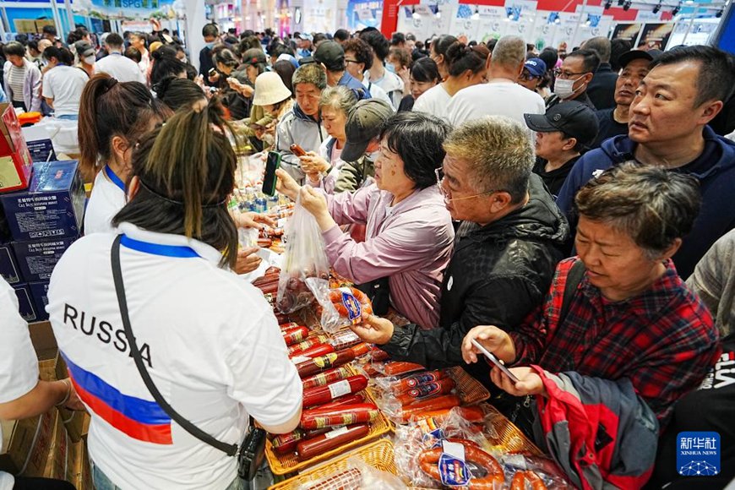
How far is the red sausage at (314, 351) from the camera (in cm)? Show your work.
Edge pixels: (299, 355), (331, 344)
Actual span ≈ 15.3 cm
Span in pixels = sqrt((331 - 299)^2 + (355 - 344)^2) = 34 px
Focal length ≈ 410 px
Depth = focal length * actual span / span in pixels = 410 * 15.3 / 34 = 184.5 cm
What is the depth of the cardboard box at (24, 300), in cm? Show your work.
Edge pixels: (20, 284), (31, 322)
Actual span ≈ 24.8 cm
Span in pixels = sqrt((31 - 20)^2 + (322 - 284)^2) = 40 px
Depth = focal length * actual span / span in pixels = 410 * 24.8 / 40 = 254.2 cm
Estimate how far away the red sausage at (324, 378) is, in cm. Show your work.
Edge pixels: (302, 386), (350, 370)
Actual span ≈ 21.2 cm
Span in pixels = sqrt((350 - 302)^2 + (386 - 370)^2) = 51 px
Depth = focal length * actual span / span in pixels = 410 * 21.2 / 51 = 170.4 cm
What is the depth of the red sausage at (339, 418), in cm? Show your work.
Edge pixels: (299, 421), (378, 410)
Actual span ≈ 30.5 cm
Span in pixels = sqrt((378 - 299)^2 + (421 - 410)^2) = 80 px
Depth = focal length * actual span / span in pixels = 410 * 30.5 / 80 = 156.3 cm
